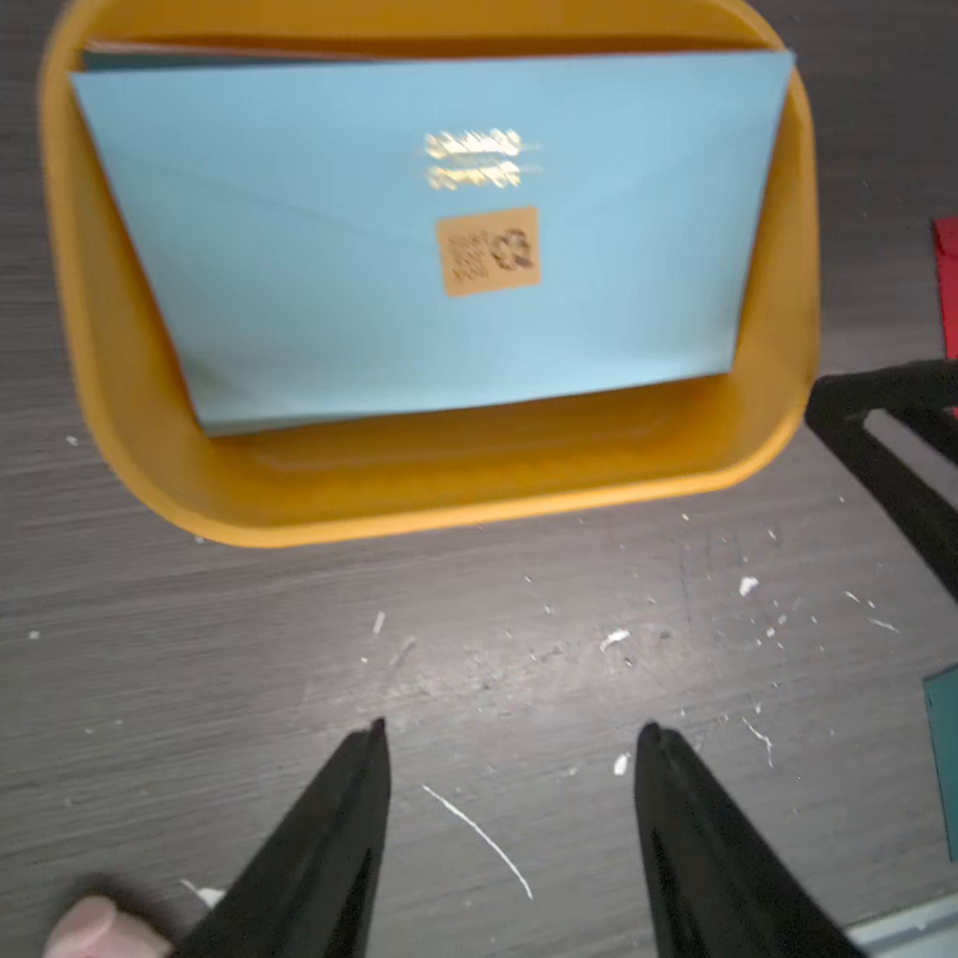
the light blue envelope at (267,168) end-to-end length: 20.4cm.
